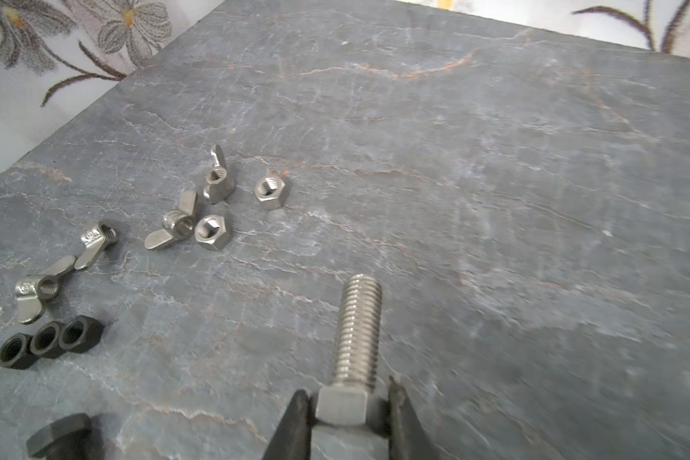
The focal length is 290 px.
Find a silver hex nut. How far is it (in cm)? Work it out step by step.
Location: (213, 234)
Opposite edges: (194, 232), (230, 232)
Size in pixels = 230 - 194 = 36 px
Actual size ≈ 2.8 cm
Depth = focal length * actual size / size in pixels = 290 * 2.8 / 36 = 22.6 cm
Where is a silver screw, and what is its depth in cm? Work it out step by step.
Location: (358, 315)
Opposite edges: (337, 331), (379, 334)
Size in pixels = sqrt((379 - 337)^2 + (334 - 331)^2) = 42 px
Actual size ≈ 1.4 cm
Depth = focal length * actual size / size in pixels = 290 * 1.4 / 42 = 9.7 cm
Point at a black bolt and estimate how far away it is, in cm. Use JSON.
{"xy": [58, 441], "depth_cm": 15.9}
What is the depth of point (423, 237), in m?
0.20
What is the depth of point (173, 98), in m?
0.32
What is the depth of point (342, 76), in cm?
29.8
